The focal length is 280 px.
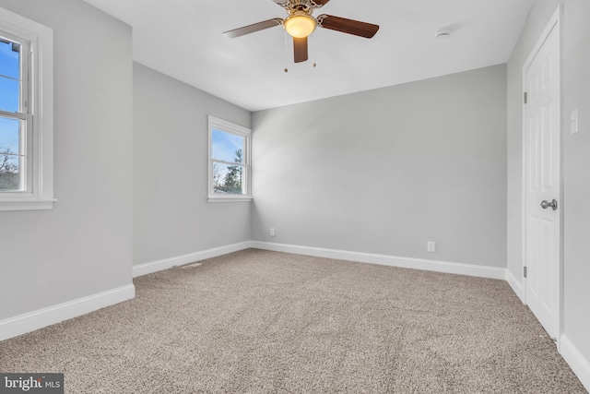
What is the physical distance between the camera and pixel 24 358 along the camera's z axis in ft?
5.40

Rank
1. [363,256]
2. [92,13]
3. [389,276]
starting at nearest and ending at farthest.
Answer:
[92,13] → [389,276] → [363,256]

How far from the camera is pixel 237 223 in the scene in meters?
4.83

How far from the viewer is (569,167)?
164 cm

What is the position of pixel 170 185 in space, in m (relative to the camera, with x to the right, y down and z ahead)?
(-1.64, -0.15, 3.70)

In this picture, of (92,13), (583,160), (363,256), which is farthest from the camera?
(363,256)

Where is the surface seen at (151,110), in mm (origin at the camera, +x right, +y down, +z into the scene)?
(-1756, -1062, 3453)

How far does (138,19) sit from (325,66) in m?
1.95

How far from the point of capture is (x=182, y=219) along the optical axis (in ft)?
12.7

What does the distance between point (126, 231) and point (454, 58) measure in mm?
3859

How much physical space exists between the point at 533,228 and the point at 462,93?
75.7 inches

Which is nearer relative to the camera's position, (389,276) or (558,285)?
(558,285)

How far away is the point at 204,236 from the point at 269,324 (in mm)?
2403

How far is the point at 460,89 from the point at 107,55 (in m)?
3.83

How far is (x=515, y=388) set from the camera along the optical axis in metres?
1.40

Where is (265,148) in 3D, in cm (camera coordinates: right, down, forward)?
(-53, -87, 500)

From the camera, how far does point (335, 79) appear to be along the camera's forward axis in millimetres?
3711

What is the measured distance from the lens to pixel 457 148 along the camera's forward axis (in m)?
3.51

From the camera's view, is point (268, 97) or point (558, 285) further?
point (268, 97)

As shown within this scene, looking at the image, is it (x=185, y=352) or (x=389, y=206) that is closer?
(x=185, y=352)

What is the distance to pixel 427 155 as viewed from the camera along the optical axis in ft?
12.1

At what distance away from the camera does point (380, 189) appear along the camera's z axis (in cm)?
400

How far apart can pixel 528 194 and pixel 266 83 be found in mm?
3196
